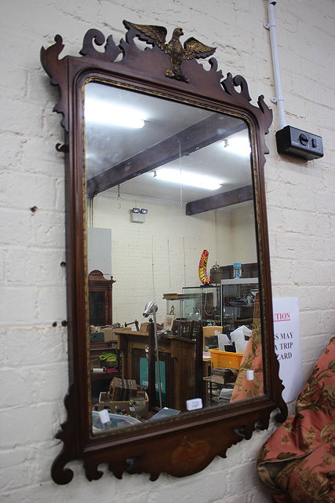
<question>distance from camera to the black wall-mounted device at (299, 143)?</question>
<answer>1.45 m</answer>
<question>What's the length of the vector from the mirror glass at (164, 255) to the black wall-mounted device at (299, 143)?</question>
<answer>0.45 m</answer>
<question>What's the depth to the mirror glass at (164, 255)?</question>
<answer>1.27 m</answer>
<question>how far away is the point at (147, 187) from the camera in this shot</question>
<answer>1.29 m</answer>
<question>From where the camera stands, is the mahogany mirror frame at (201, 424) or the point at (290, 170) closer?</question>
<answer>the mahogany mirror frame at (201, 424)</answer>
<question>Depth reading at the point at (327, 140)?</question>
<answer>1.59 m</answer>
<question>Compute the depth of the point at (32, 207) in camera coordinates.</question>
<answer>1.09 m</answer>
